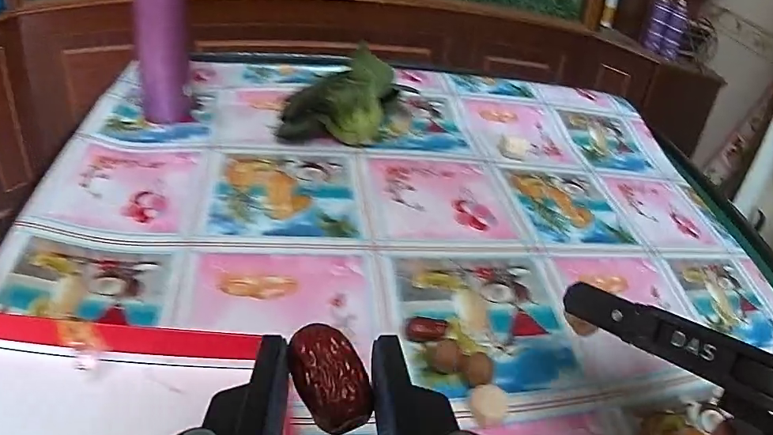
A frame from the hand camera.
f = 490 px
If you read the photo like a line of English text, does the purple bottle near (x=162, y=25) come before or after the middle?

before

Assuming the dark red wrinkled date near (x=329, y=379) and the purple bottle near (x=162, y=25) were identical in real size, which would cover more pixels, the purple bottle near (x=162, y=25) or the dark red wrinkled date near (x=329, y=379)?

the dark red wrinkled date

If a lamp at the camera lit two equally pale objects, which would get less light, the pale round fruit near (x=490, y=405) or the leafy green vegetable near (x=344, y=104)?

the leafy green vegetable

Suppose the pale round fruit near (x=490, y=405) was accidentally set down in the leafy green vegetable near (x=344, y=104)'s spot. To return it, should it go right or left in this view?

right

To bring the purple bottle near (x=162, y=25) to the middle of the view, should the viewport pan right or left?

left

If you scatter-plot the objects' pixel coordinates on matplotlib's default y-up axes without inverting them, which of the dark red wrinkled date near (x=329, y=379) or the purple bottle near (x=162, y=25) is plotted higher?

the dark red wrinkled date

